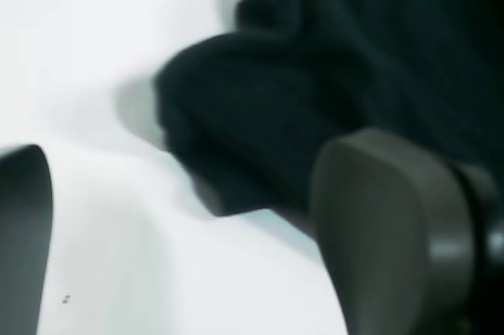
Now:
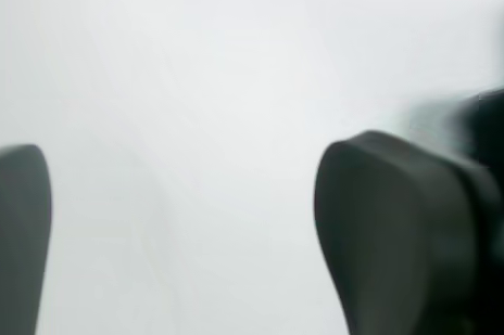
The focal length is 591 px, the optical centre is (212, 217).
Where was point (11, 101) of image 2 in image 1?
out of view
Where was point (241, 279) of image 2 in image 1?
out of view
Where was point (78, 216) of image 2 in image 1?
out of view
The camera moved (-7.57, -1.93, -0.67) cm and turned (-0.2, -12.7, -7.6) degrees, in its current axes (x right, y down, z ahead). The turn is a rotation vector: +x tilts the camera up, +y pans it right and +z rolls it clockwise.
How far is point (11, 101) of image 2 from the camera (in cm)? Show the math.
Same point in image 1: out of view, so can't triangulate
Estimated depth: about 23.9 cm
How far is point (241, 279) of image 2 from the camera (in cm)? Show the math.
Same point in image 1: out of view, so can't triangulate
Estimated depth: about 20.7 cm
